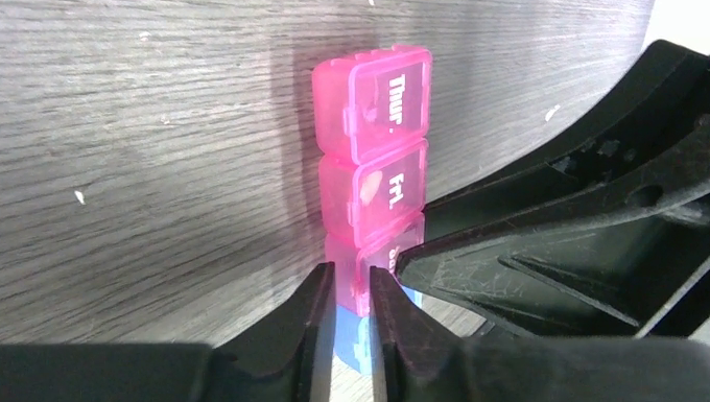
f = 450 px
Q: From the camera, how far is point (644,204)? Reply in plain English.
A: Point (644,204) sits about 12.7 cm away.
Q: Distance from the pill-box strip at (385,192) to point (608,60)? Reply in plain English.
A: That's roughly 36.9 cm.
Q: Is the camera closer to point (659,133) than to point (608,60)? (yes/no)
A: yes
Q: Is the distance from the camera to point (572,64) smaller than the distance from the camera to point (411,228)? (yes/no)
A: no
Q: Point (286,311) is it farther from camera than point (234,244)? (yes/no)
A: no
Q: How far away does the pill-box strip at (385,192) sit from the point where this was shot? Reply in plain English.
A: Looks like 14.3 cm.
